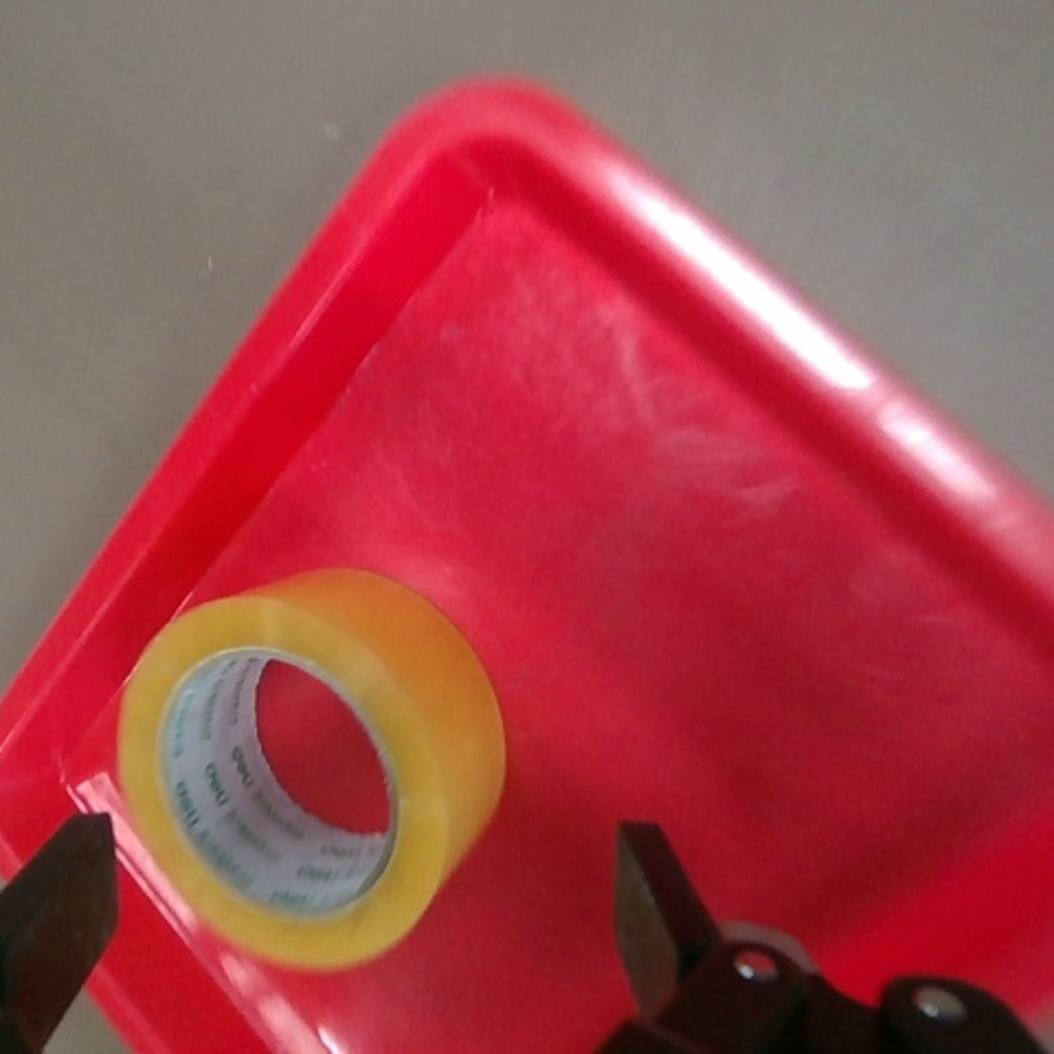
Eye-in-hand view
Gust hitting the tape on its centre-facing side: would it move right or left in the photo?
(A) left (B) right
A
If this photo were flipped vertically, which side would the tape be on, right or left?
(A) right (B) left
B
